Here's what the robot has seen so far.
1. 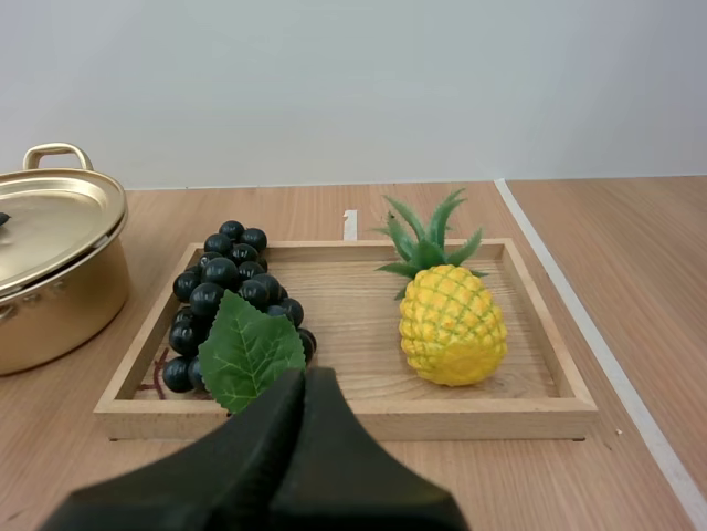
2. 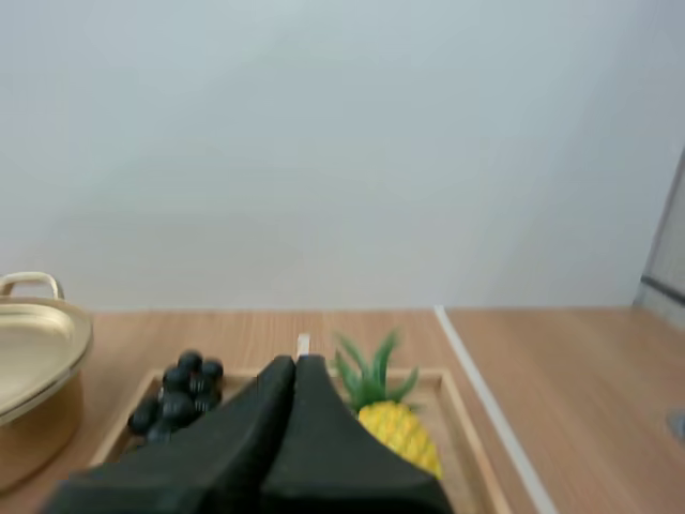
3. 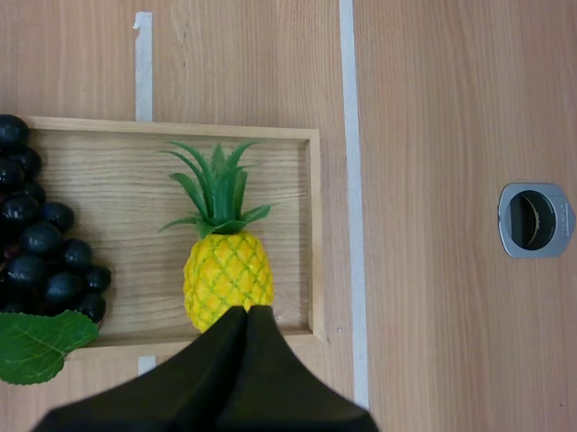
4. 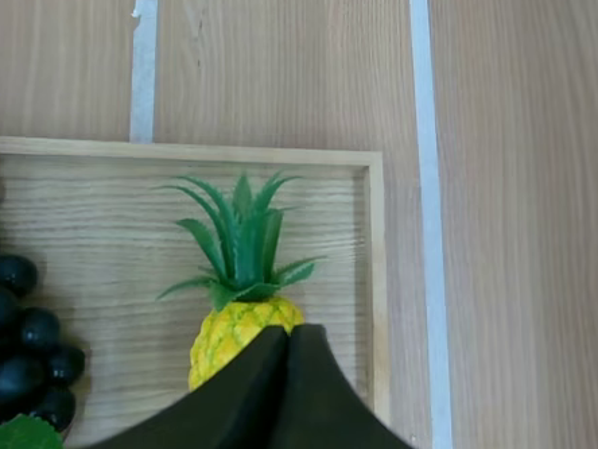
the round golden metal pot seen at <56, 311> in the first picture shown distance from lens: 26.2 cm.
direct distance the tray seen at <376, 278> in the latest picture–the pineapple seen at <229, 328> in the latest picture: 8.5 cm.
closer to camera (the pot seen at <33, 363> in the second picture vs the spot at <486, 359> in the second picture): The pot seen at <33, 363> in the second picture.
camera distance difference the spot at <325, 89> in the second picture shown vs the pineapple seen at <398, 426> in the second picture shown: 16.8 cm.
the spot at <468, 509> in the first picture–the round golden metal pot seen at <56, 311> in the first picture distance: 26.2 cm.
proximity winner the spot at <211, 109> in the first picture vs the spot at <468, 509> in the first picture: The spot at <468, 509> in the first picture.
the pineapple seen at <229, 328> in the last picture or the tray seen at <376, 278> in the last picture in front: The pineapple.
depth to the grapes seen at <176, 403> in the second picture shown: 26.1 cm.
